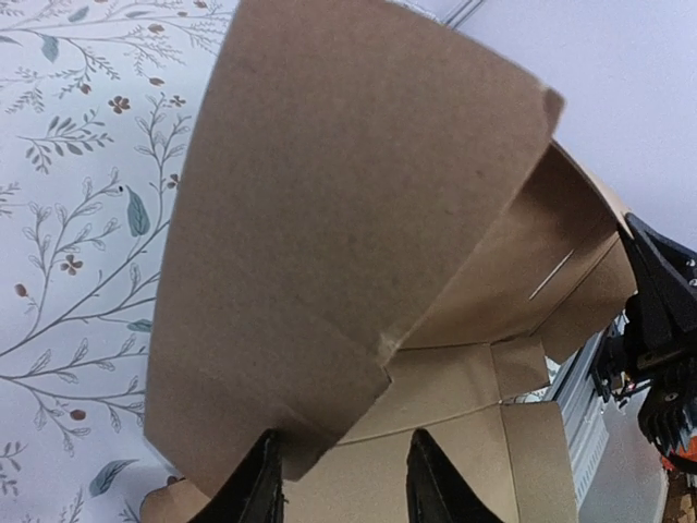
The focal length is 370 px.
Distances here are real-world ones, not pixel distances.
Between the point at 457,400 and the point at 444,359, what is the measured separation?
1.47 inches

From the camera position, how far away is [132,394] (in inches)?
6.30

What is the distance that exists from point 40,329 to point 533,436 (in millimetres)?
379

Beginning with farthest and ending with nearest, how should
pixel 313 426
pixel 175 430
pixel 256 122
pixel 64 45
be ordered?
pixel 64 45 → pixel 175 430 → pixel 313 426 → pixel 256 122

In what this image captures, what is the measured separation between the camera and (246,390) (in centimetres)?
9.3

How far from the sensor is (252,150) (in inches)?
2.74

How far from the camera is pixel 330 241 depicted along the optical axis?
69mm

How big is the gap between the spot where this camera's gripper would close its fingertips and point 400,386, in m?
0.178

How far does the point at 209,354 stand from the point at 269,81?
0.233 feet

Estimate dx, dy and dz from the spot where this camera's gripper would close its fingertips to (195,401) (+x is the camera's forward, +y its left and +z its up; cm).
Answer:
(1.5, 4.9, 0.6)

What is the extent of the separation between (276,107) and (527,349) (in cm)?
37.1

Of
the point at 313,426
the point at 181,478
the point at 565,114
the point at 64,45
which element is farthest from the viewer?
the point at 565,114

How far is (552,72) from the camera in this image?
0.638m

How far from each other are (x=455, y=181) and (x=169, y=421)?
133 millimetres

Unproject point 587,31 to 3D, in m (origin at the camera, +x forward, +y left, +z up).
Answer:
(0.553, -0.497, 0.461)

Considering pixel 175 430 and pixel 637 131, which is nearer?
pixel 175 430

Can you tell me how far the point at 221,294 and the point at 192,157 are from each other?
1.29 inches

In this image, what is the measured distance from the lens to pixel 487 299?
10.23 inches

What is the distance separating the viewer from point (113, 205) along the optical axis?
0.630 ft

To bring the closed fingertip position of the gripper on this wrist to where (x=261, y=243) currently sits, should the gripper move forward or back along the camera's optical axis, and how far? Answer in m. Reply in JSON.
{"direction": "back", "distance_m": 0.017}

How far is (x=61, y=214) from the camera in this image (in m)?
0.171

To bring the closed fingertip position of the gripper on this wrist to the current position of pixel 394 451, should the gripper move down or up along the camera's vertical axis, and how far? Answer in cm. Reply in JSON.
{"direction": "down", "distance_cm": 8.3}

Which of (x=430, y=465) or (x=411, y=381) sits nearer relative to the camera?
(x=430, y=465)

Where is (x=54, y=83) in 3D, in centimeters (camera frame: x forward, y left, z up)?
(19.0, 20.8, 12.4)

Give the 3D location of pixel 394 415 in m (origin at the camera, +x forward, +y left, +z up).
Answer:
(0.246, -0.035, -0.114)

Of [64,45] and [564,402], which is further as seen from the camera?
[564,402]

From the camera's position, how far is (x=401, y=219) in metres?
0.063
